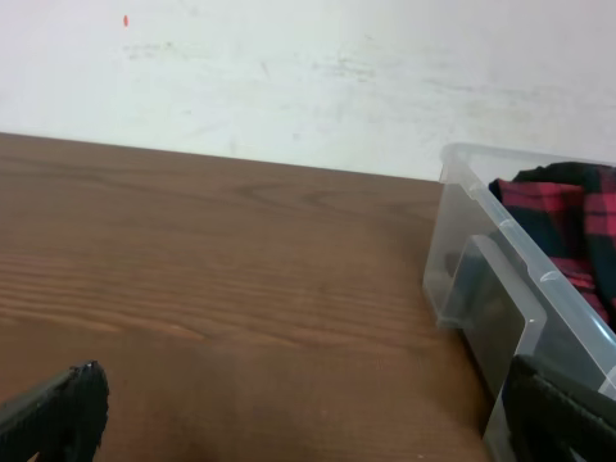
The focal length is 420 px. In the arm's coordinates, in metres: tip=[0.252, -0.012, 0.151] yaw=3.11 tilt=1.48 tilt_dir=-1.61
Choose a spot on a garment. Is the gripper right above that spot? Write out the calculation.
Garment: at (611, 218)
Going straight down, the gripper lands: below the picture
Offset right in the picture: about 0.204 m
Offset up in the picture: about 0.165 m
Picture right, in the arm's axes = (cos(yaw), sin(yaw)) = (cos(3.11), sin(3.11)) = (-1.000, 0.032)
Picture up, in the arm's axes = (-sin(yaw), cos(yaw)) = (-0.032, -1.000)
Move = offset right * picture right + offset up * picture up = 0.204 * (-1.000, 0.032) + 0.165 * (-0.032, -1.000) = (-0.209, -0.158) m
Target = tip + move = (0.252, -0.012) + (-0.209, -0.158) = (0.043, -0.170) m
Length of the move = sqrt((-0.209)^2 + (-0.158)^2) = 0.262 m
Lined up (within 0.02 m)? 0.262 >= 0.02, so no
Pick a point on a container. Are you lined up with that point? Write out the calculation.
Container: at (501, 294)
Going straight down, the gripper lands: below the picture
Offset right in the picture: about 0.146 m
Offset up in the picture: about 0.148 m
Picture right, in the arm's axes = (cos(yaw), sin(yaw)) = (cos(3.11), sin(3.11)) = (-1.000, 0.032)
Picture up, in the arm's axes = (-sin(yaw), cos(yaw)) = (-0.032, -1.000)
Move = offset right * picture right + offset up * picture up = 0.146 * (-1.000, 0.032) + 0.148 * (-0.032, -1.000) = (-0.151, -0.143) m
Target = tip + move = (0.252, -0.012) + (-0.151, -0.143) = (0.101, -0.155) m
Length of the move = sqrt((-0.151)^2 + (-0.143)^2) = 0.208 m
Lined up (within 0.02 m)? 0.208 >= 0.02, so no
